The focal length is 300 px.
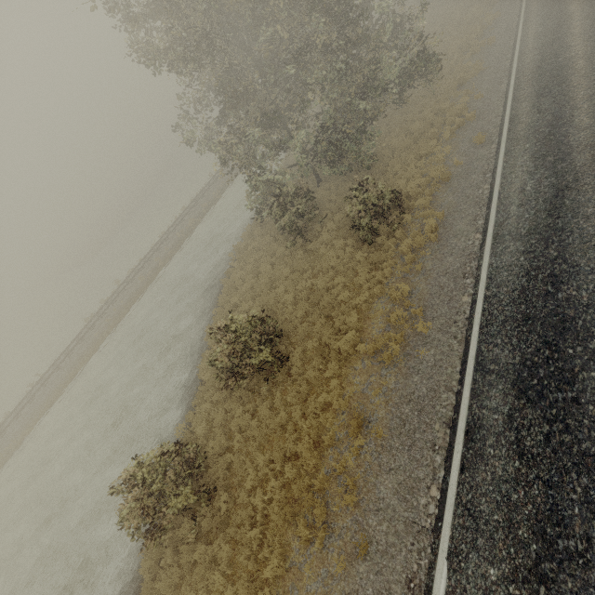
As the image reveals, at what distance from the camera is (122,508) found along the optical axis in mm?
9164

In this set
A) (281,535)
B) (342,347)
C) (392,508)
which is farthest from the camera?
(342,347)

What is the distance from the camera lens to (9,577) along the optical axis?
47.4ft

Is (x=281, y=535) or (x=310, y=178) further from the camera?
(x=310, y=178)

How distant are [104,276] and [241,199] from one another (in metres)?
24.7

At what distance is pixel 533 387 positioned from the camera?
24.2 ft

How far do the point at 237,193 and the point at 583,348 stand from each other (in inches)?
1215

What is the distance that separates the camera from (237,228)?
84.6 feet

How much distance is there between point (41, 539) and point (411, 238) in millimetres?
23253

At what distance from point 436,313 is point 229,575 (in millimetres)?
10448

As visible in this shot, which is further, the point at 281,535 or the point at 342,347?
the point at 342,347

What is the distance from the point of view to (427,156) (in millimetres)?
16516

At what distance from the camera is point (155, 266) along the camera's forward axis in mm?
29906

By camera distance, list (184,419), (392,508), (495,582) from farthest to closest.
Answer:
1. (184,419)
2. (392,508)
3. (495,582)

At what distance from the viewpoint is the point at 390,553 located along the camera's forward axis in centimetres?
709

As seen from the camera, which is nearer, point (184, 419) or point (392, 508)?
point (392, 508)

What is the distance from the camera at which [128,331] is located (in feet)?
81.9

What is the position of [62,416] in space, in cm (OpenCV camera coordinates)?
(-1743, 880, 2209)

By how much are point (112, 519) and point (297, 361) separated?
10.9 m

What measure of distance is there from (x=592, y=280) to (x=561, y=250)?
4.44 feet
